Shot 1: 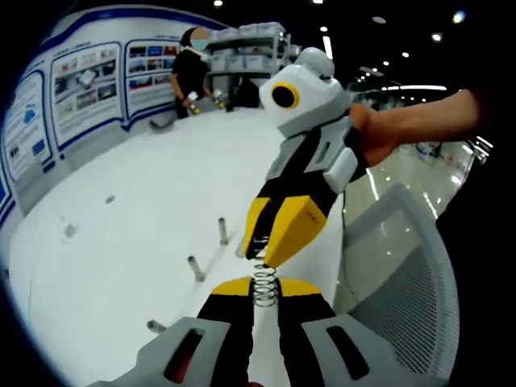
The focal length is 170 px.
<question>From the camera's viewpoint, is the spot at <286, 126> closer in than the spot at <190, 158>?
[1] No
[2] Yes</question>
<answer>2</answer>
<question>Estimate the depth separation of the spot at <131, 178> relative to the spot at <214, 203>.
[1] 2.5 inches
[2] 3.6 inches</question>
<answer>1</answer>
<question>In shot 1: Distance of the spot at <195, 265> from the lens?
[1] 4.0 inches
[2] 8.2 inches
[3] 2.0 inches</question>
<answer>2</answer>
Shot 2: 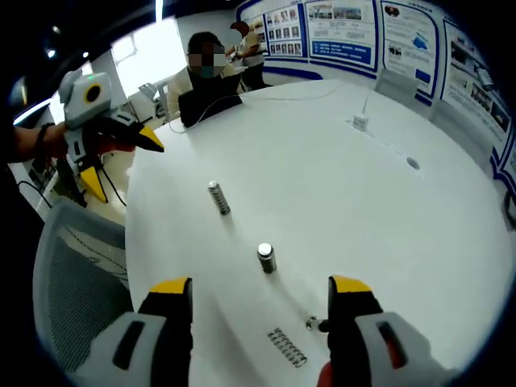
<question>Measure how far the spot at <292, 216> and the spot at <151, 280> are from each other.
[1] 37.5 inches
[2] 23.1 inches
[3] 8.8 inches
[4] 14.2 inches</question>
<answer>3</answer>
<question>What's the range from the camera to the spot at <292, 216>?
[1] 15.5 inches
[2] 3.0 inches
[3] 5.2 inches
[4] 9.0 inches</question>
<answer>4</answer>
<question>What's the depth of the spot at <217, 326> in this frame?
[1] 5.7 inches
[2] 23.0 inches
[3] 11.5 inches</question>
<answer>1</answer>
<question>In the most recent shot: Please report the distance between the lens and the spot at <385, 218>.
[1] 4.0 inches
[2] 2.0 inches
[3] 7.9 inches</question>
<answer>3</answer>
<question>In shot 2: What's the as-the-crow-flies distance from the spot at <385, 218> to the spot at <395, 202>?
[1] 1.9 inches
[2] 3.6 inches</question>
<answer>1</answer>
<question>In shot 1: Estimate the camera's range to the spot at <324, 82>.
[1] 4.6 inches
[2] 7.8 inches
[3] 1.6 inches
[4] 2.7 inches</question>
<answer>1</answer>
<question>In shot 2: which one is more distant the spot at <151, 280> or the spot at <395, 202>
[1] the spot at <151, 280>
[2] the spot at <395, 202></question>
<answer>2</answer>
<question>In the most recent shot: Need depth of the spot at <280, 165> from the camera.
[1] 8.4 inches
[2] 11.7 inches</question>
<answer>2</answer>
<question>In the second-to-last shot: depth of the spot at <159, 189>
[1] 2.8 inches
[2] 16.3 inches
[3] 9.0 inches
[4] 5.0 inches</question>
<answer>2</answer>
